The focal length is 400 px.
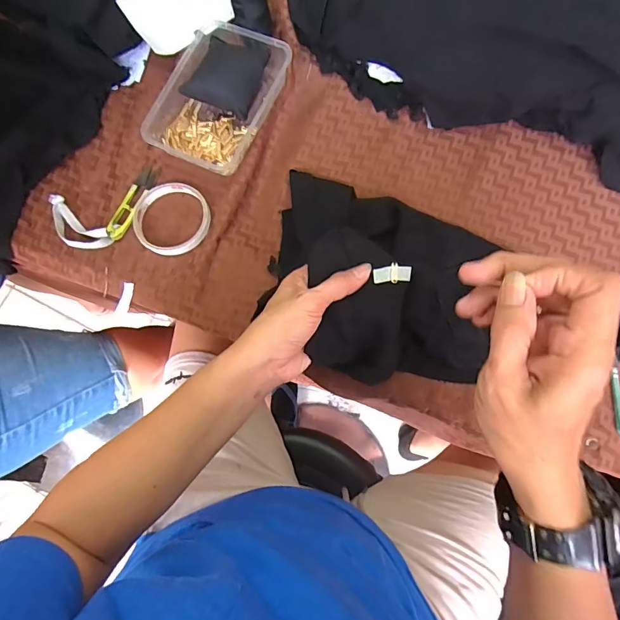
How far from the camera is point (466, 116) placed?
45.7 cm

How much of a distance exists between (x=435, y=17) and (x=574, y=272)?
1.151 feet

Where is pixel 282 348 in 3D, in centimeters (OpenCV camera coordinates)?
(-2.2, 3.0, 31.6)

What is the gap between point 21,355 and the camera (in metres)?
0.588

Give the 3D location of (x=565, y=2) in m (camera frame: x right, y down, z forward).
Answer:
(0.239, -0.287, 0.377)

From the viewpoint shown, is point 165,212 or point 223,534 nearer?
point 223,534

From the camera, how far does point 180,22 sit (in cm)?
49.7

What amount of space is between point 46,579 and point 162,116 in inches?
18.23

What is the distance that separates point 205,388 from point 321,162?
12.16 inches

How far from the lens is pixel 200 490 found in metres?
0.472

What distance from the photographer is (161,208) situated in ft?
1.527

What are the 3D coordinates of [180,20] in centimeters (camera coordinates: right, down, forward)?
(-15.9, -35.7, 49.8)

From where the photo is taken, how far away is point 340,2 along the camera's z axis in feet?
1.469

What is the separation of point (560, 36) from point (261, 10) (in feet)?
1.059

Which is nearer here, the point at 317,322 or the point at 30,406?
the point at 317,322

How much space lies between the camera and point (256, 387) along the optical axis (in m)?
0.321

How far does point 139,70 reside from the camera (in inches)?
20.04

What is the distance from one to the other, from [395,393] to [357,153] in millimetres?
287

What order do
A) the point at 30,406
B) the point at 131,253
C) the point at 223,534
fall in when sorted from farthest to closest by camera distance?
the point at 30,406
the point at 131,253
the point at 223,534

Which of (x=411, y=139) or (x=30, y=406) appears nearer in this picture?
(x=411, y=139)

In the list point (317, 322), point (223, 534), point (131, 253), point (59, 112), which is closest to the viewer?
point (317, 322)

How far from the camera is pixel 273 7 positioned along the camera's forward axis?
0.507 m

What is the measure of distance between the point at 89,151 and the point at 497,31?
1.556 feet
